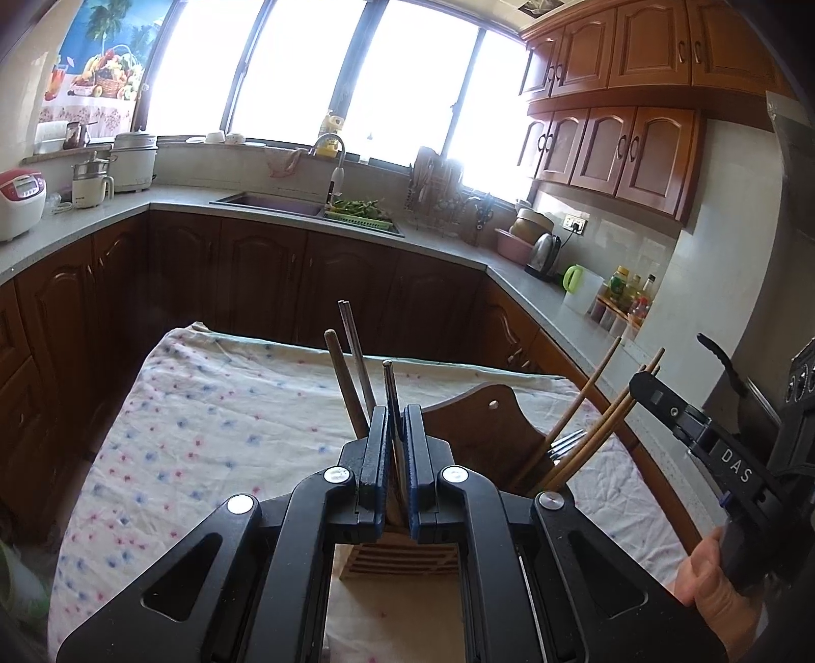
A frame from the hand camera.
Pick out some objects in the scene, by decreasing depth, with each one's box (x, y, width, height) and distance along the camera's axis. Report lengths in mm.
kitchen sink: [210, 192, 194, 45]; 1355 mm
electric kettle: [525, 233, 36, 48]; 1300 mm
seasoning bottle: [609, 266, 20, 38]; 1028 mm
seasoning bottle: [618, 274, 22, 39]; 975 mm
wooden chopstick: [528, 348, 136, 148]; 185 mm
wooden chopstick: [324, 329, 45, 110]; 124 mm

